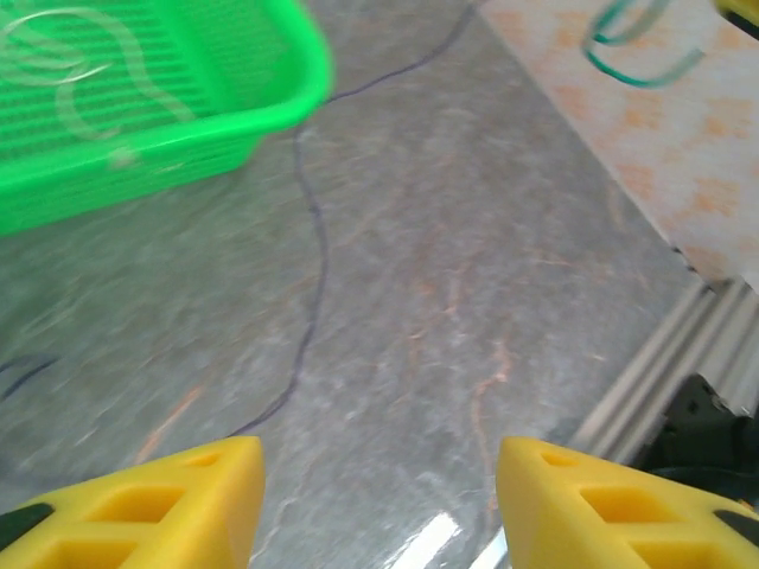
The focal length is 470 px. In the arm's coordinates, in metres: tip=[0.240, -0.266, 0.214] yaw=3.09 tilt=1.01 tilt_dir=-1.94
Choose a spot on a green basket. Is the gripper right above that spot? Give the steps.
Green basket: pixel (133, 97)
Where the gripper would land: (223, 502)
Gap right in the picture ≈ -0.102 m
Gap up in the picture ≈ 0.259 m
Picture right, in the arm's axes = (cos(yaw), sin(yaw)) = (cos(3.09), sin(3.09)) = (-0.999, 0.052)
Picture up, in the arm's axes = (-sin(yaw), cos(yaw)) = (-0.052, -0.999)
Move = gap right · picture right + gap up · picture up = -0.102 · (-0.999, 0.052) + 0.259 · (-0.052, -0.999) = (0.088, -0.264) m
New position = tip + move = (0.240, -0.266) + (0.088, -0.264) = (0.328, -0.530) m
Distance to move = √(0.088² + (-0.264)²) = 0.278 m
Lined up (within 0.02 m)? 0.278 ≥ 0.02, so no
